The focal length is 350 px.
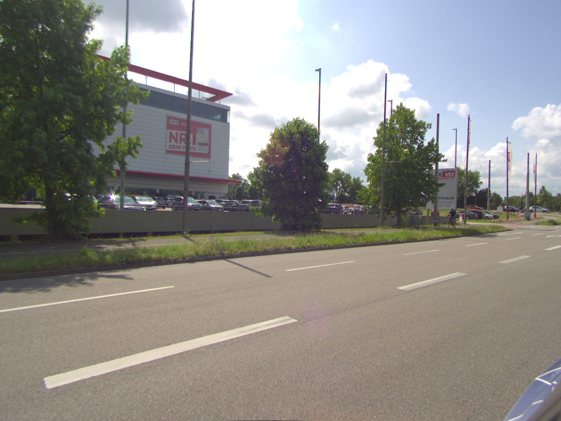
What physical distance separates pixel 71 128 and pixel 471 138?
1506 inches

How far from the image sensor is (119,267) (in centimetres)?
872

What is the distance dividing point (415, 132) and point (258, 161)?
621 inches

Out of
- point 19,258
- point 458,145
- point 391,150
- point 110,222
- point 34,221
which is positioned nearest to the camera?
point 19,258

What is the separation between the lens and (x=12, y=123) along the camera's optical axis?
10829 millimetres

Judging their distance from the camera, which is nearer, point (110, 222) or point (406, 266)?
point (406, 266)

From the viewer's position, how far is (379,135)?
3050 cm

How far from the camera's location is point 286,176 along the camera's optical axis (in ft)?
68.4

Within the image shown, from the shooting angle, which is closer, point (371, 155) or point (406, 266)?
point (406, 266)

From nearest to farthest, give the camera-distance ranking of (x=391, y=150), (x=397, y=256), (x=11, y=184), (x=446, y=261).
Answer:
1. (x=446, y=261)
2. (x=397, y=256)
3. (x=11, y=184)
4. (x=391, y=150)

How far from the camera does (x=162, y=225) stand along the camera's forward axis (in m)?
21.4

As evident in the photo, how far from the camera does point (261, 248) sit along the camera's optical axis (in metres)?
12.0

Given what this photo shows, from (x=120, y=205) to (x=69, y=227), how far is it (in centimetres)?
751

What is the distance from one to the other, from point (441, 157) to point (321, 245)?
62.4 feet

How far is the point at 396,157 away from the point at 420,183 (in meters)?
2.85

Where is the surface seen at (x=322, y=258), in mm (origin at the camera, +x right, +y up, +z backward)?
(1326, -1462, -11113)

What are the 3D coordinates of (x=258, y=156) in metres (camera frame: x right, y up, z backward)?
(-1.37, 3.29, -21.79)

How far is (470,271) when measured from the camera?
9067 millimetres

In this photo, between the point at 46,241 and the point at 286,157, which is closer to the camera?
the point at 46,241

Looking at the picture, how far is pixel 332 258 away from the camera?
36.9ft

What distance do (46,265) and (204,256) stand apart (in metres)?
4.03

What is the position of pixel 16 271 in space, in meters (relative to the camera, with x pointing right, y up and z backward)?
(-5.79, -1.28, -7.43)

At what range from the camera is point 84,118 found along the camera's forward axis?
12.7 metres
